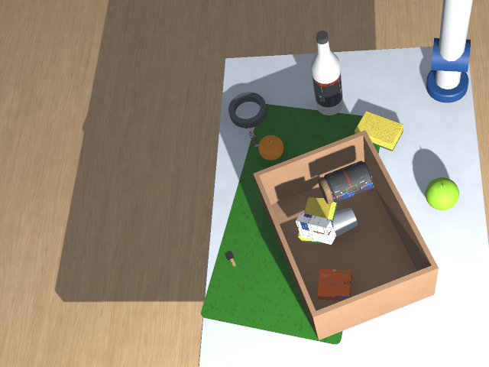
Query: Distance of the jar @ (345,182) from the lens? Give it in centimetres.
Result: 179 centimetres
Query: distance camera the bottle @ (326,77)
Give it in centimetres.
Result: 195 centimetres
Query: Pixel (387,222) or pixel (47,181), farther from camera?
Result: Pixel (47,181)
Query: For this image, determine the depth of the box @ (334,284). Give it in centimetres.
Result: 183 centimetres
Query: please estimate depth for pixel (264,193)
Give it in centimetres.
Result: 182 centimetres
Query: Let me check the distance from the bottle @ (326,77) to the jar @ (345,182). Give it in centimetres.
Result: 32 centimetres
Query: Depth reading at pixel (337,216)? Give it in centimetres.
Result: 187 centimetres
Query: Estimate the real-world distance between pixel (264,193) and the box @ (334,284). Give it in centimetres.
Result: 28 centimetres
